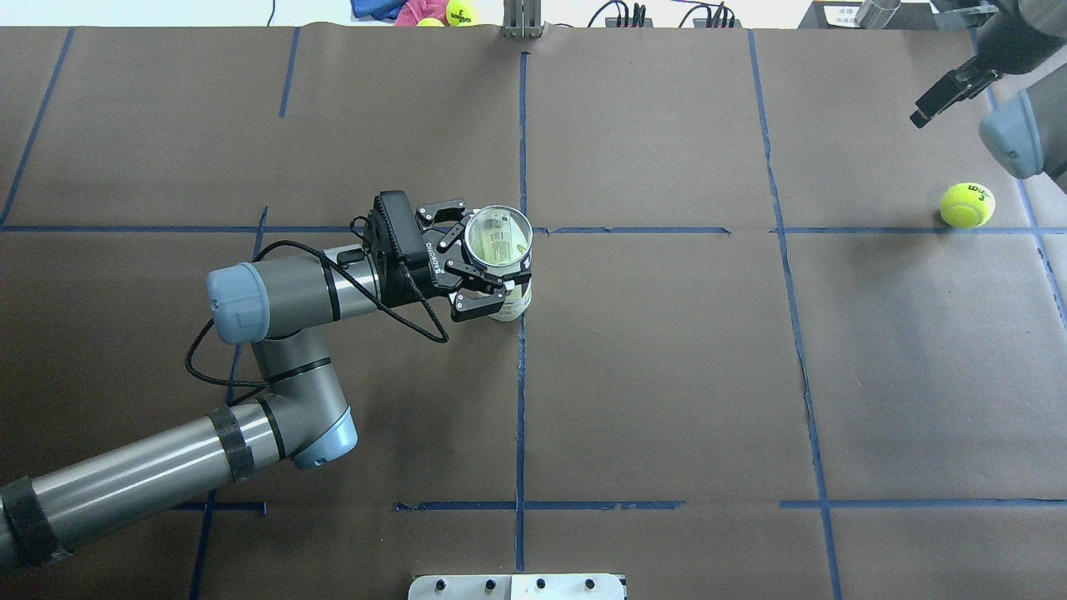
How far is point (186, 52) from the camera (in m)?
1.021
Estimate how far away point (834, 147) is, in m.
0.954
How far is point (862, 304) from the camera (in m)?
0.857
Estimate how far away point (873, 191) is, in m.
0.930
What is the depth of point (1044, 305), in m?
0.859
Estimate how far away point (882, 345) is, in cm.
83.5
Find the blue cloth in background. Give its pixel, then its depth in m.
(362, 10), 1.176 m
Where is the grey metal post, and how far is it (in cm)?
(522, 18), 99.0 cm
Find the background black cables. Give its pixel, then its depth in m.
(722, 17), 1.127 m
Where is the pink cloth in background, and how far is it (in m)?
(414, 11), 1.159 m
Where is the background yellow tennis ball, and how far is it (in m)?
(458, 12), 1.123 m
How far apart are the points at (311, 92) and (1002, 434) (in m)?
1.157
